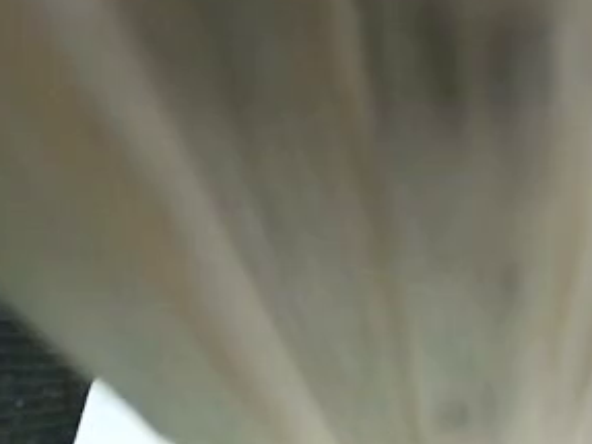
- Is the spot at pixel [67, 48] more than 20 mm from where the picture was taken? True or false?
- true
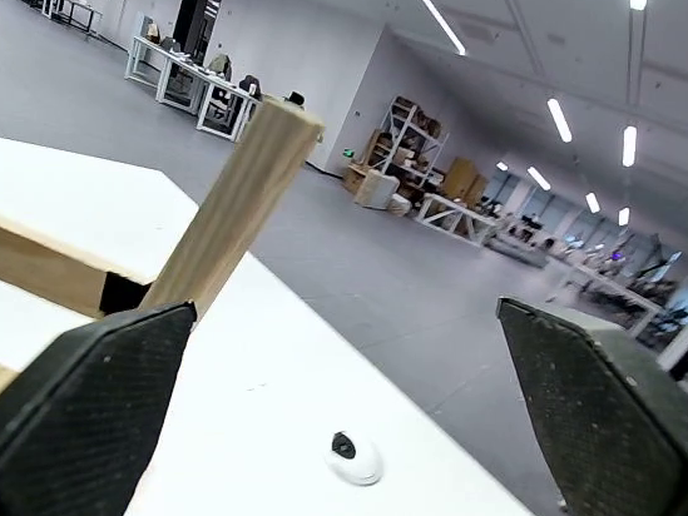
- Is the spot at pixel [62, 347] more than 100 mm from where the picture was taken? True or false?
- false
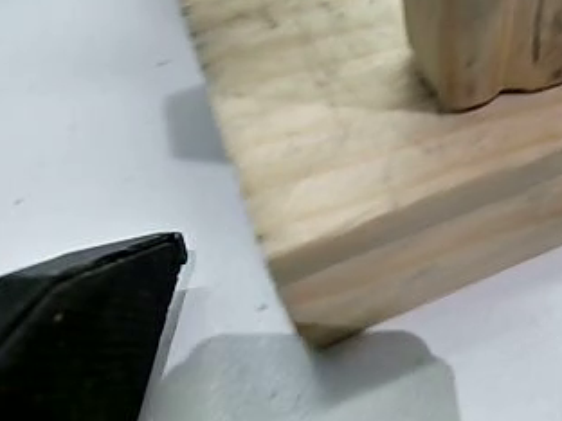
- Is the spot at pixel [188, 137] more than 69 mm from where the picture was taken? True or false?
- true
